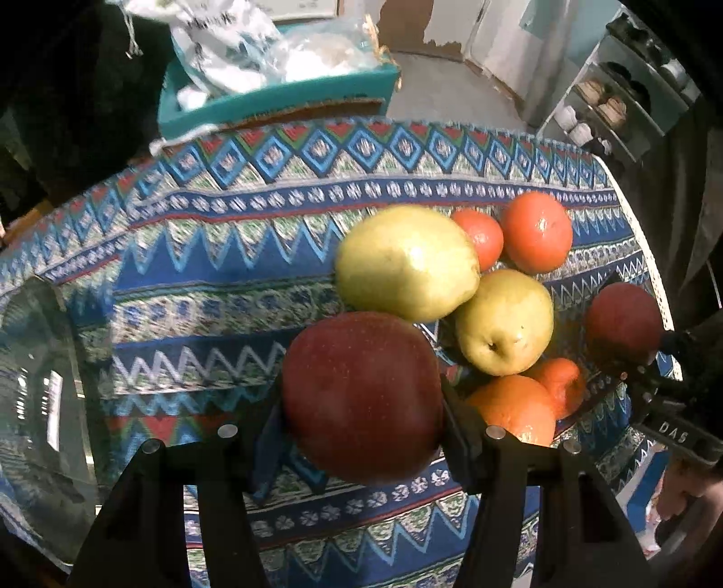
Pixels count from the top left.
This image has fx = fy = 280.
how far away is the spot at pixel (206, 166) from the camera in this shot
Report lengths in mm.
168 millimetres.
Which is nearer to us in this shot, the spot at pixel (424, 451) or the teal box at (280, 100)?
The spot at pixel (424, 451).
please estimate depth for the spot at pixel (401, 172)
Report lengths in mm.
200 millimetres.
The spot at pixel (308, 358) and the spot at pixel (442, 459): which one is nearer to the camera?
The spot at pixel (308, 358).
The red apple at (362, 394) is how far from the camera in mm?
82 millimetres.
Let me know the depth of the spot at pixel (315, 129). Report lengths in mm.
191 millimetres.
